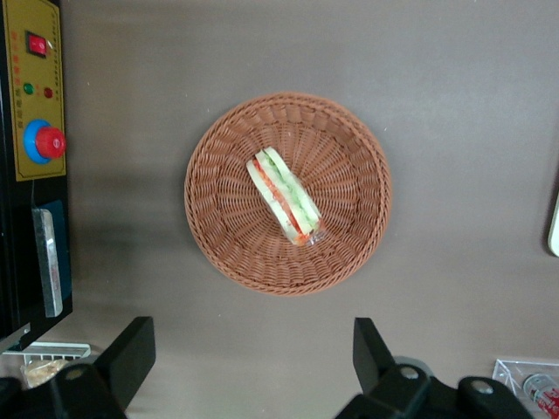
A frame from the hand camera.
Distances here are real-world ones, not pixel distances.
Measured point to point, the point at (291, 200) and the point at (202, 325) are two hundred eighty-eight millimetres apart.
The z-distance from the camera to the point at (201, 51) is four hundred eighty-nine millimetres.
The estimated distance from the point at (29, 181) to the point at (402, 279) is five hundred sixty-nine millimetres.
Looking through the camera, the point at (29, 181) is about four hundred forty-one millimetres away.
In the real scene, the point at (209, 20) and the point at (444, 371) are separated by six hundred ninety-nine millimetres, point to point.
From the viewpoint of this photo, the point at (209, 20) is four hundred eighty millimetres away.
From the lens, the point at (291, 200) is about four hundred eighty-one millimetres away.
